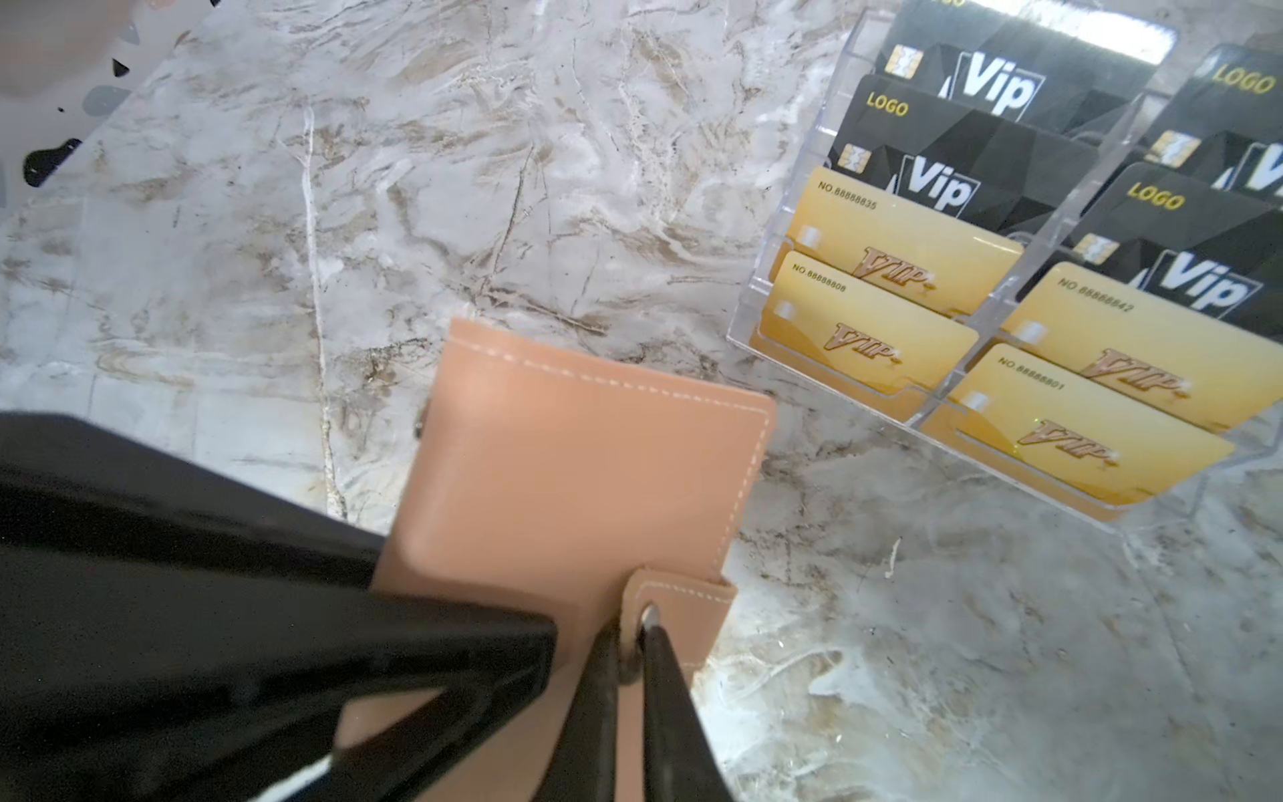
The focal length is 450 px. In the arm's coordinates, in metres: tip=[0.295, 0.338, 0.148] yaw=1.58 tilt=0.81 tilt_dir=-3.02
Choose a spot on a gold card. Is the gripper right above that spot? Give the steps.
Gold card: at (902, 246)
Where the gripper would land: (665, 608)
Gap right in the image ≈ 0.106 m
Gap up in the image ≈ 0.137 m
Image right, in the arm's axes = (cos(yaw), sin(yaw)) = (cos(1.58), sin(1.58)) = (-0.009, 1.000)
Image up, in the arm's axes = (-sin(yaw), cos(yaw)) = (-1.000, -0.009)
Move = gap right × image right + gap up × image up = 0.106 × (-0.009, 1.000) + 0.137 × (-1.000, -0.009) = (-0.138, 0.105) m
New position = tip + move = (0.295, 0.338) + (-0.138, 0.105) = (0.157, 0.443) m
Distance to move = √((-0.138)² + 0.105²) = 0.173 m
Lined up (within 0.02 m)? 0.173 ≥ 0.02, so no
